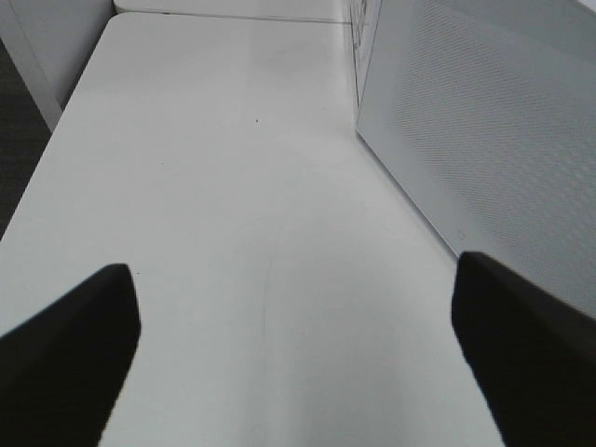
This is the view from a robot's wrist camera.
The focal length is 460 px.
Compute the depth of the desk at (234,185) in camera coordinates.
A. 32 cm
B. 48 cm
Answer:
B
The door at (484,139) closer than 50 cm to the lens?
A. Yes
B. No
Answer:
A
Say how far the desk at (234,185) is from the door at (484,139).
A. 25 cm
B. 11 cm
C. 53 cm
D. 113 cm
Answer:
A
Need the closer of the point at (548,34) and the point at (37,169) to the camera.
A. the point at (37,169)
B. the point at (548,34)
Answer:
B
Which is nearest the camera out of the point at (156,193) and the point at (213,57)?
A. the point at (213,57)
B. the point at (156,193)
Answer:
B
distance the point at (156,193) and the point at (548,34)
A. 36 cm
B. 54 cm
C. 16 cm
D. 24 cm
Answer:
A
